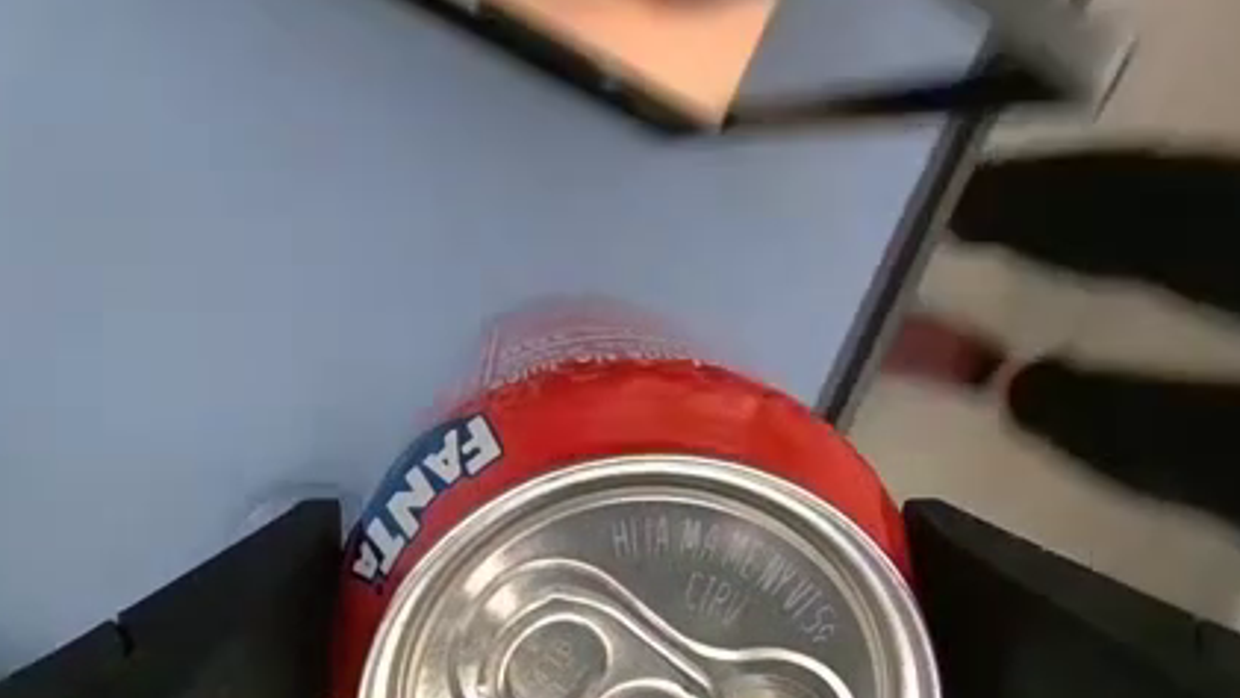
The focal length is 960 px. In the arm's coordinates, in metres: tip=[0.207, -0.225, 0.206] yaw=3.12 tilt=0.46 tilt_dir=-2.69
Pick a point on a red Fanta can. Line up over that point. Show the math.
Red Fanta can: pixel (631, 652)
Going straight down, the gripper lands at: (623, 547)
Gap right in the picture ≈ -0.006 m
Gap up in the picture ≈ -0.006 m
Picture right, in the arm's axes = (cos(yaw), sin(yaw)) = (cos(3.12), sin(3.12)) = (-1.000, 0.022)
Picture up, in the arm's axes = (-sin(yaw), cos(yaw)) = (-0.022, -1.000)
Move = gap right × picture right + gap up × picture up = -0.006 × (-1.000, 0.022) + (-0.006) × (-0.022, -1.000) = (0.006, 0.006) m
New position = tip + move = (0.207, -0.225) + (0.006, 0.006) = (0.213, -0.219) m
Length of the move = √(0.006² + 0.006²) = 0.008 m
Lined up to begin with (within 0.02 m)? 0.008 < 0.02, so yes
